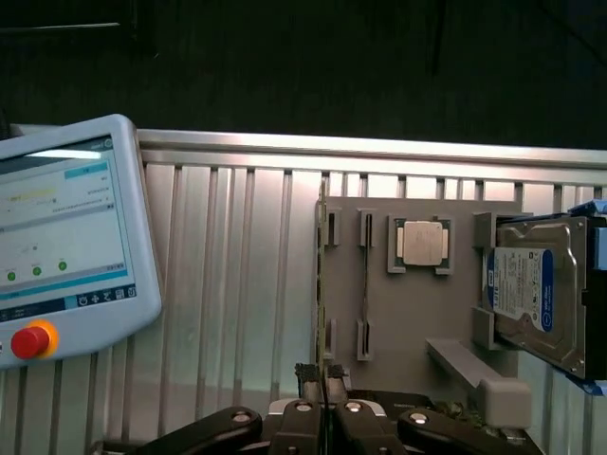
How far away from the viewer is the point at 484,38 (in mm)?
1242

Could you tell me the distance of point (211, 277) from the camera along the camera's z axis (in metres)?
0.396

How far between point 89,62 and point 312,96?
2.568 feet

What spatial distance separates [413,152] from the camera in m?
0.389

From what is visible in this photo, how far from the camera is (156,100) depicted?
1259 mm

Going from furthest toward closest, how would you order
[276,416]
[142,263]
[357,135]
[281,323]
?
[357,135] → [281,323] → [142,263] → [276,416]

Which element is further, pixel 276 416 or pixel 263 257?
pixel 263 257

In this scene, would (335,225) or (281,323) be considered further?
(281,323)

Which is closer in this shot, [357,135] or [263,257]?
[263,257]

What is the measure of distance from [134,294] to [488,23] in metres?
1.411

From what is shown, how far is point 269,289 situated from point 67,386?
24.3cm

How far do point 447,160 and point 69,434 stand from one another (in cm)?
49.7

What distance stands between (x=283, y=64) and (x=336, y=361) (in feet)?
3.679

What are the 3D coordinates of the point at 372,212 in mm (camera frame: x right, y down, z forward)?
(67, -18, 360)

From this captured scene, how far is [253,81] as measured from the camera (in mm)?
1252

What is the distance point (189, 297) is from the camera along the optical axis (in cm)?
39.6

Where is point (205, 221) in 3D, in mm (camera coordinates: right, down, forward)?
(-104, -11, 398)

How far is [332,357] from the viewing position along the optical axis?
359 mm

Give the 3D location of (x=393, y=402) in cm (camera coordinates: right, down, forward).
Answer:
(8.1, 15.3, 33.2)

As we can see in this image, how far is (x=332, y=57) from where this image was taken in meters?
1.249

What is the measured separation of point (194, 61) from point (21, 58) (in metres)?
0.614

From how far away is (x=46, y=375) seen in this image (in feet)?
1.310

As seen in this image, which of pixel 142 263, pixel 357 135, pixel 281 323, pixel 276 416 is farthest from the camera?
pixel 357 135
